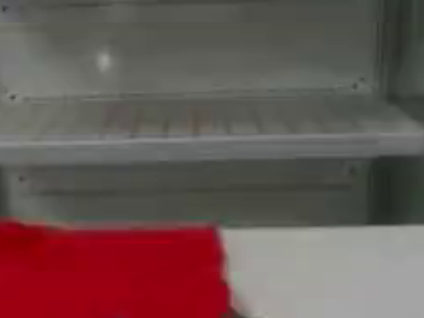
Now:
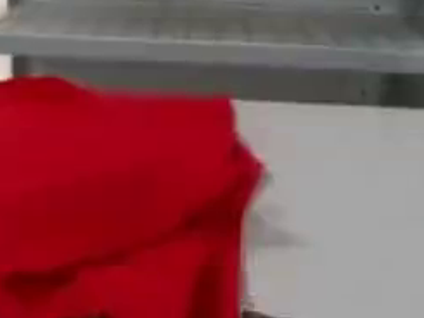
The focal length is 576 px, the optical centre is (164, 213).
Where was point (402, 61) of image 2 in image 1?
[392, 144]
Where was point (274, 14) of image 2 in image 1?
[253, 102]
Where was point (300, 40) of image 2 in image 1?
[283, 130]
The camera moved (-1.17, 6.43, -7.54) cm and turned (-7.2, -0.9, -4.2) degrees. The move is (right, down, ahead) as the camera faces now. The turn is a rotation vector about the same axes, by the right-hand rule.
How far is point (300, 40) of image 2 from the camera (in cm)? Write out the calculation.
Match in image 1: (283, 130)
Lens distortion: small
With the camera's turn undone = (283, 130) rotated by (7.2, 0.9, 4.2) degrees = (304, 64)
Parallax in y = 64 − 40 = 24 px
Pixels from centre = 64 − 213 = -149 px
Depth = (focal length × move down − pixels from centre × move ahead) / parallax = (576 × 6.43 − (-149) × (-7.54)) / 24 = (3703.68 − 1123.46) / 24 = 2580.22 / 24 = 107.5 cm
